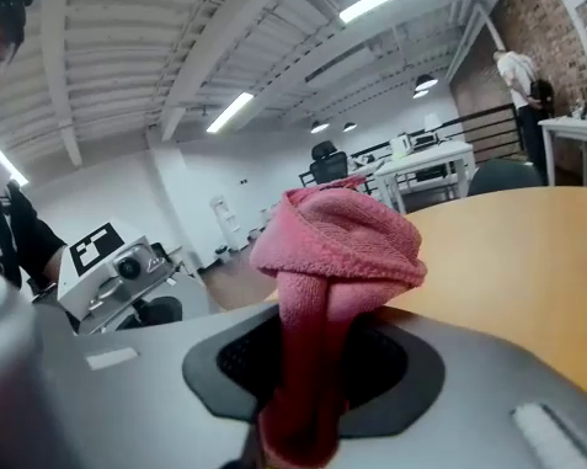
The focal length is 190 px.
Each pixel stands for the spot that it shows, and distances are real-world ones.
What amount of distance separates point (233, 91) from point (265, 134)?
7.308ft

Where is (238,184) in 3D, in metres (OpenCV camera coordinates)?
(-1.420, -1.247, 4.553)

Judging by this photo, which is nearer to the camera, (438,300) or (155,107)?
(438,300)

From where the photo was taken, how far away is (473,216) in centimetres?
33.7

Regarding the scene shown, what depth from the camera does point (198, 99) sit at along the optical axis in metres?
2.772

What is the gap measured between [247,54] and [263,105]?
155.5 cm

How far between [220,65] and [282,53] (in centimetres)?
105.3

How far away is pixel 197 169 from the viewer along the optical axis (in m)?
3.785

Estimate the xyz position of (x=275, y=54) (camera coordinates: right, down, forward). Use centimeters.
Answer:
(-40.2, -291.8, 225.2)

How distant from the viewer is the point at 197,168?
3.787 m

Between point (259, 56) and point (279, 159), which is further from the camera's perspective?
point (279, 159)

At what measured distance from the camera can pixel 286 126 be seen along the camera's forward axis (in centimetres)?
552.1

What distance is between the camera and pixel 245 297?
7.333 ft

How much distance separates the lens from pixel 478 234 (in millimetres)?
282

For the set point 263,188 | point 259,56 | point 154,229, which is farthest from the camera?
point 263,188

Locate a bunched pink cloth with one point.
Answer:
[339,243]

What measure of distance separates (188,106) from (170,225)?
2187 millimetres

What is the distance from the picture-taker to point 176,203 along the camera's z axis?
333.2cm
